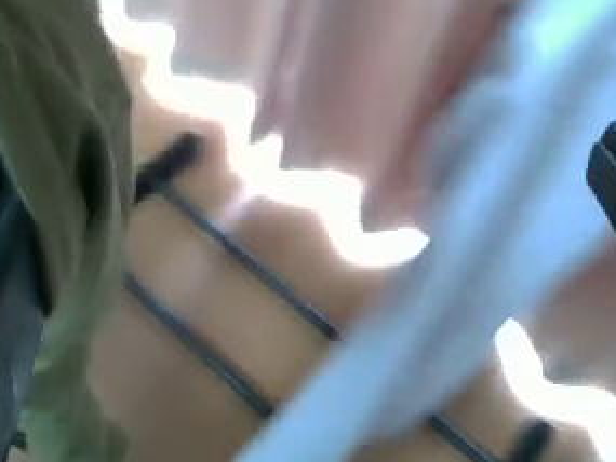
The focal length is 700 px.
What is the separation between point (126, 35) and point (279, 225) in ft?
1.51

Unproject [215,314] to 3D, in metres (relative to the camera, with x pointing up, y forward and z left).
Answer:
(-0.126, 1.090, 0.143)

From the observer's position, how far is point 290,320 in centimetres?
109.3

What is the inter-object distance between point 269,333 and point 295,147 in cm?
31.7

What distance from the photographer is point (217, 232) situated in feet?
3.72

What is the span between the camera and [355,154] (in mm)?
1109

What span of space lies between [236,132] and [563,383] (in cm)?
65.0

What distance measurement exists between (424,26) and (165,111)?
53.4cm

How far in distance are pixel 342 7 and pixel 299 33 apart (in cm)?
10.4

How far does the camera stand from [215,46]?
3.647 ft

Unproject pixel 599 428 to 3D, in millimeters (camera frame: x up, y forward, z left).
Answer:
(-284, 1046, -420)

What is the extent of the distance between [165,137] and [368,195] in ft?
1.17

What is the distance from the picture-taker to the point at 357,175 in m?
1.15

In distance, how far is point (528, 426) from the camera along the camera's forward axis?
103.7 cm

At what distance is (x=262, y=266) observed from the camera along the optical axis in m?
1.11

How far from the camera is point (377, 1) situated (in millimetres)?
854

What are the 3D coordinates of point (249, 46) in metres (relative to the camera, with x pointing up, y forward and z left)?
(0.282, 1.060, 0.089)

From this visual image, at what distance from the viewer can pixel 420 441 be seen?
101.1 cm
